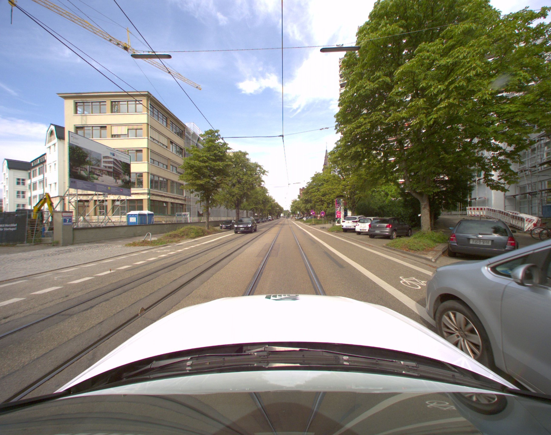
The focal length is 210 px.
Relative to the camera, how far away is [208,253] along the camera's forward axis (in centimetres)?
905

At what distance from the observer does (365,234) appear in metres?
17.1

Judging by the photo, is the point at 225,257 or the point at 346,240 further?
the point at 346,240

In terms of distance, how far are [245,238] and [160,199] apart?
91.6 ft

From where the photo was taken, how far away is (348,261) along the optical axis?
6970mm

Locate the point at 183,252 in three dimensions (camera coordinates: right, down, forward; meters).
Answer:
(-4.52, 1.66, 9.73)

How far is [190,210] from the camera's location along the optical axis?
4383 centimetres

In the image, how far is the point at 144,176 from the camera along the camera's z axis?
106 ft

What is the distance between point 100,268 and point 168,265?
7.19 ft

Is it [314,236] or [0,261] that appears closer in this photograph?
[0,261]

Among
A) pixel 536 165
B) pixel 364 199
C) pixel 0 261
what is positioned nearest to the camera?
pixel 0 261

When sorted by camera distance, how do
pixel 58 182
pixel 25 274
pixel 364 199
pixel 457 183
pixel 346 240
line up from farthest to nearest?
1. pixel 58 182
2. pixel 364 199
3. pixel 457 183
4. pixel 346 240
5. pixel 25 274

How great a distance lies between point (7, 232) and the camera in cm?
1201

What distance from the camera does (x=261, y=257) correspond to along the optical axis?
7693 mm

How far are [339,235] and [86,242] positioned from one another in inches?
707

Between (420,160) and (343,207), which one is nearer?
(420,160)

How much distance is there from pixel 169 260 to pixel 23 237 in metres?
11.5

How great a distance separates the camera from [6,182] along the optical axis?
64.5 m

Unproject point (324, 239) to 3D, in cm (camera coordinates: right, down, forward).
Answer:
(318, 158, 1443)

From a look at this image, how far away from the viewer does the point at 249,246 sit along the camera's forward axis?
10.9m

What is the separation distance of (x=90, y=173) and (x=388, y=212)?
27684 millimetres

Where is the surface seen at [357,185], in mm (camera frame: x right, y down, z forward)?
(9127, -3486, 23972)

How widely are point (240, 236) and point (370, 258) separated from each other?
11.2m
